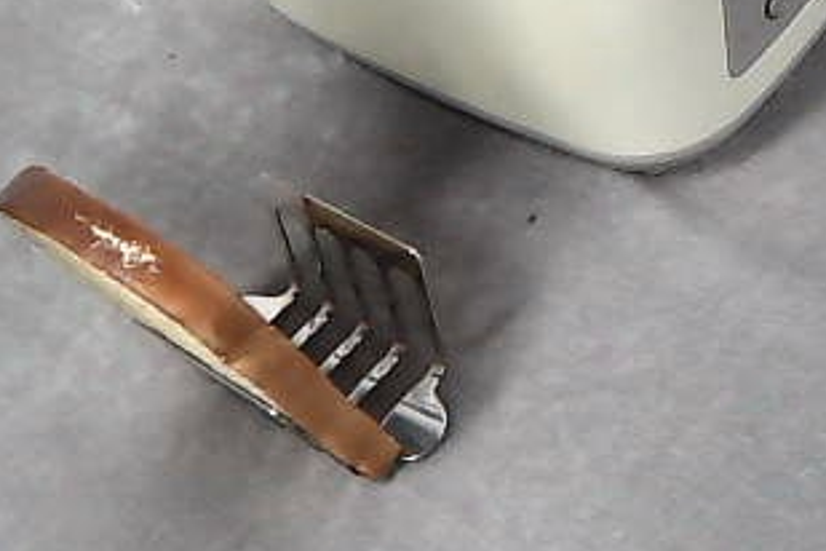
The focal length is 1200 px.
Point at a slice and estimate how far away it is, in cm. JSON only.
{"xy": [153, 276], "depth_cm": 32.5}
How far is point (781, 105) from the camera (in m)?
0.461
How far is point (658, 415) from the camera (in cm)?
41.4
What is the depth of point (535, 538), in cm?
40.6
